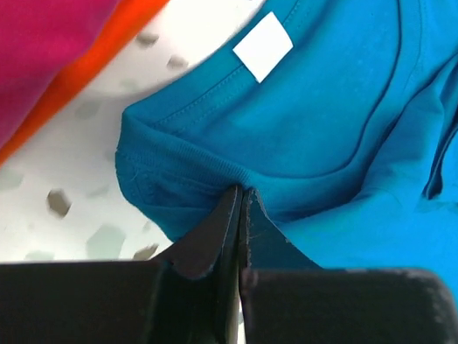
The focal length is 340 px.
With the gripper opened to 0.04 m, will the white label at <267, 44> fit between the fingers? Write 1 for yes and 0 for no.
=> 1
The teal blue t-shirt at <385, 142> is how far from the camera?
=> 0.220 m
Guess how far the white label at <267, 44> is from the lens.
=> 0.168 m
